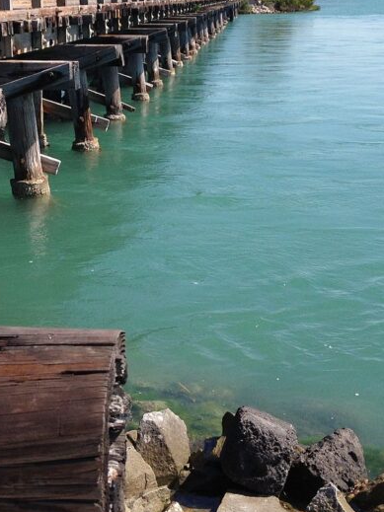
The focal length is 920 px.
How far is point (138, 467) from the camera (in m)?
4.59
